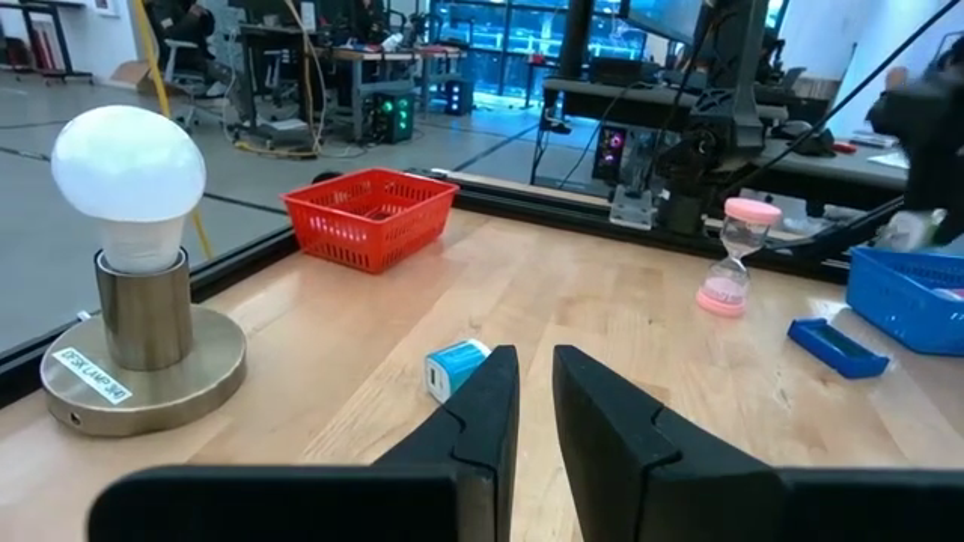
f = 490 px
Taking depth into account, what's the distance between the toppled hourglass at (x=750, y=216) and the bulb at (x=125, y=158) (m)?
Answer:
About 0.423m apart.
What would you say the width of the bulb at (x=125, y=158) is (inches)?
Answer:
Around 2.1in across.
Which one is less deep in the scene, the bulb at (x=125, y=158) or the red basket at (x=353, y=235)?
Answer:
the bulb
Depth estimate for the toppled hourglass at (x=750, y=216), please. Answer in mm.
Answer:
404mm.
